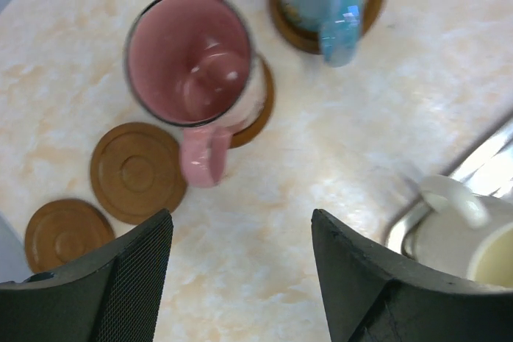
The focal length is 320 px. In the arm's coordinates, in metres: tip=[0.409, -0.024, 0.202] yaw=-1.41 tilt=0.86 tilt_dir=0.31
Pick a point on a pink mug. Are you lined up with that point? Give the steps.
Pink mug: pixel (192, 62)
Where the gripper would land, going straight down: (273, 191)
Gap right in the picture ≈ -0.077 m
Gap up in the picture ≈ 0.129 m
Picture right, in the arm's axes = (cos(yaw), sin(yaw)) = (cos(-1.41), sin(-1.41)) = (0.160, -0.987)
Picture up, in the arm's axes = (-sin(yaw), cos(yaw)) = (0.987, 0.160)
Move = gap right × picture right + gap up × picture up = -0.077 × (0.160, -0.987) + 0.129 × (0.987, 0.160) = (0.115, 0.097) m
Goal = tip + move = (0.409, -0.024) + (0.115, 0.097) = (0.524, 0.073) m
Length of the move = √(0.115² + 0.097²) = 0.150 m
Lined up (within 0.02 m)? 0.150 ≥ 0.02, so no
